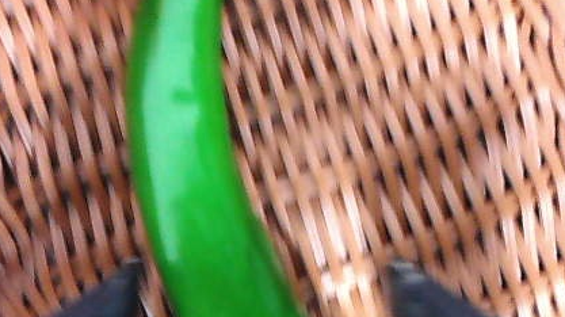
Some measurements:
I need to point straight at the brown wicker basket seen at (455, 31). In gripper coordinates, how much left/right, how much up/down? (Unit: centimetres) 4.7 to the right / 4.7 up
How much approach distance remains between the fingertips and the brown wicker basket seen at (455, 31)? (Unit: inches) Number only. 1.5
